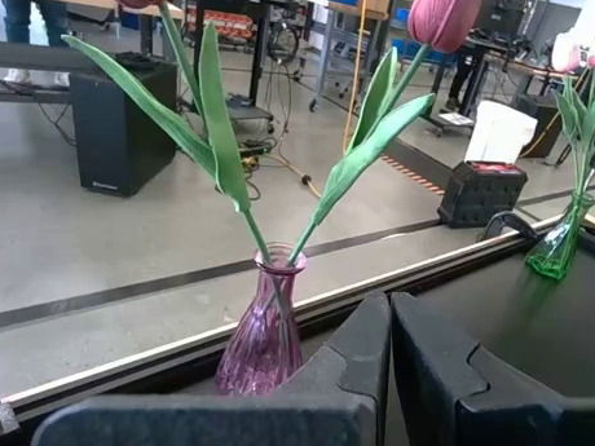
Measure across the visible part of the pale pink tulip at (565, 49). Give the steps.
Physical span ≈ 4.8 cm
Edges: (565, 34), (565, 71)
Apparent span = 71 - 34 = 37 px
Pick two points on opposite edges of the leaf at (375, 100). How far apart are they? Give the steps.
Physical span ≈ 6.0 cm
Edges: (361, 141), (394, 48)
Apparent span = √((394 - 361)² + (141 - 48)²) = 99 px
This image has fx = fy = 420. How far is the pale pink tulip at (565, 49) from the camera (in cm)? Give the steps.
Distance = focal length · physical span / apparent span = 420 · 4.8 / 37 = 54.5 cm
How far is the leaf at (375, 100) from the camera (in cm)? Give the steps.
Distance = focal length · physical span / apparent span = 420 · 6.0 / 99 = 25.5 cm
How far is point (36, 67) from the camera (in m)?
2.019
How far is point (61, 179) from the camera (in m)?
2.104
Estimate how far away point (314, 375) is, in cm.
6.3
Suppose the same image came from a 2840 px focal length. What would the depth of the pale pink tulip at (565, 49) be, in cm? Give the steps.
Distance = focal length · physical span / apparent span = 2840 · 4.8 / 37 = 368.4 cm
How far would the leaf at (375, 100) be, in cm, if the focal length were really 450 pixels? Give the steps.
Distance = focal length · physical span / apparent span = 450 · 6.0 / 99 = 27.3 cm
